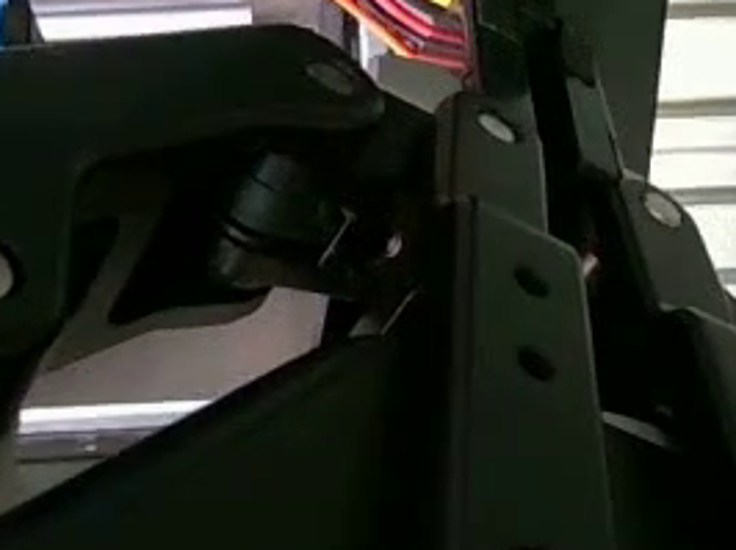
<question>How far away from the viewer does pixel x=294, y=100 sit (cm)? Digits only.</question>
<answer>10.7</answer>
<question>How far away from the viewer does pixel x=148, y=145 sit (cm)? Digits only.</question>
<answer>9.3</answer>
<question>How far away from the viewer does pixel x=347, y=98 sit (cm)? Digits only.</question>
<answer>11.2</answer>
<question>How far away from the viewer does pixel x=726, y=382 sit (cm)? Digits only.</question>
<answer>9.4</answer>
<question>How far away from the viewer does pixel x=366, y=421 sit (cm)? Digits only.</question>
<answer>8.4</answer>
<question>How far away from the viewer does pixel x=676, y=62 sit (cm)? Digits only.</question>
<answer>37.6</answer>
